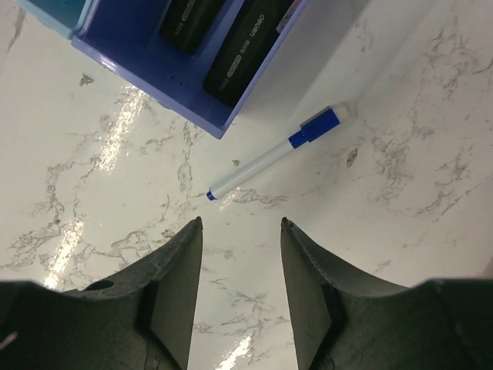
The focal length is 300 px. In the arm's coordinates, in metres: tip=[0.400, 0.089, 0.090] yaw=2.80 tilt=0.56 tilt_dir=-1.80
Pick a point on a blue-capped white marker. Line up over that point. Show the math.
Blue-capped white marker: at (313, 127)
Going straight down, the gripper lands at: (249, 182)
Gap right in the picture ≈ 0.042 m
Gap up in the picture ≈ 0.043 m
Picture right, in the arm's axes = (cos(yaw), sin(yaw)) = (cos(2.80), sin(2.80)) = (-0.942, 0.335)
Picture up, in the arm's axes = (-sin(yaw), cos(yaw)) = (-0.335, -0.942)
Move = gap right * picture right + gap up * picture up = 0.042 * (-0.942, 0.335) + 0.043 * (-0.335, -0.942) = (-0.054, -0.026) m
New position = tip + move = (0.400, 0.089) + (-0.054, -0.026) = (0.346, 0.063) m
Length of the move = sqrt((-0.054)^2 + (-0.026)^2) = 0.060 m
Already lined up (within 0.02 m)? 0.060 >= 0.02, so no
